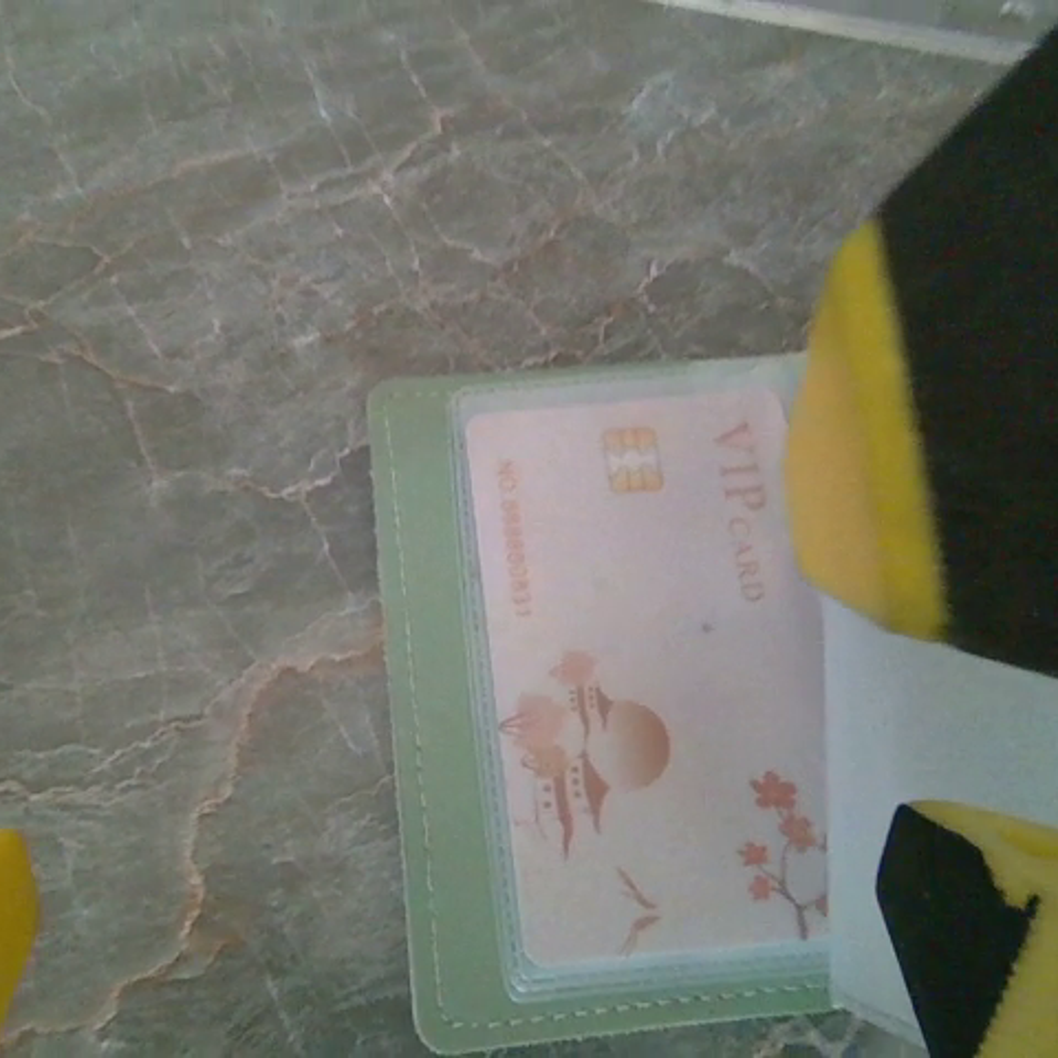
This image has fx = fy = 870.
Operator: If the arm carries something sideways from the pink card located at (631,706) to the green wallet, which direction does it move across the picture, left or right?
Robot: Left.
Operator: On the horizontal interval spanning the centers of the green wallet and the pink card located at (631,706), which end, left or right, is the pink card located at (631,706) at?
Robot: Right.
